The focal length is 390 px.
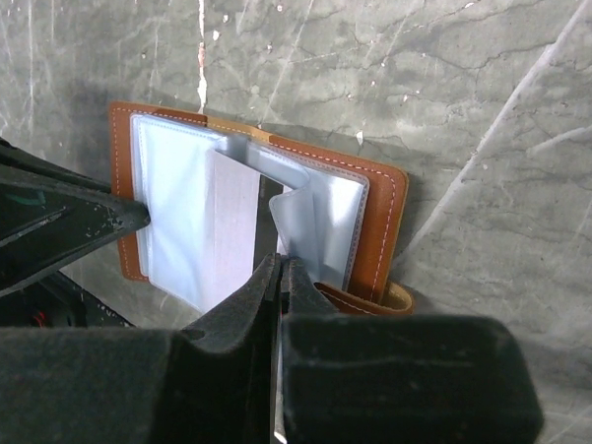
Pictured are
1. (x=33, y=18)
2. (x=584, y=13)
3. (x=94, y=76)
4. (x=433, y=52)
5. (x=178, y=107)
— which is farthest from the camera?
(x=33, y=18)

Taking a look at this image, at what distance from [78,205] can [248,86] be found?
106mm

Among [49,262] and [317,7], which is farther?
[49,262]

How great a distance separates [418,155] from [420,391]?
10.9cm

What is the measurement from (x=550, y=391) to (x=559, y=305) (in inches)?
1.19

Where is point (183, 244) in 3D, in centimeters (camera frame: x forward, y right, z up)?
(19.9, -5.7, -1.2)

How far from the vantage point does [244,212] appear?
0.539 ft

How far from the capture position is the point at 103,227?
0.202m

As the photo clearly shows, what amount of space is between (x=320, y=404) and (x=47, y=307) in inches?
15.34

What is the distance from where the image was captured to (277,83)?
15.4cm

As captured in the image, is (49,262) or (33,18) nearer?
(49,262)

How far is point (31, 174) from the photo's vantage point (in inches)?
7.23

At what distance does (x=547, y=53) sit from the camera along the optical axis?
0.101m

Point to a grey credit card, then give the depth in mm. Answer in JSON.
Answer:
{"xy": [234, 221], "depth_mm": 169}

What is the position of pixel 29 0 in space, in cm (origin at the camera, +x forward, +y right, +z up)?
(25.2, -17.5, 14.6)

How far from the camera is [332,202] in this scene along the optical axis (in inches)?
5.56

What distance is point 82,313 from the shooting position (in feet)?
1.056

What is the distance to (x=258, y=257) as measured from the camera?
6.51 inches
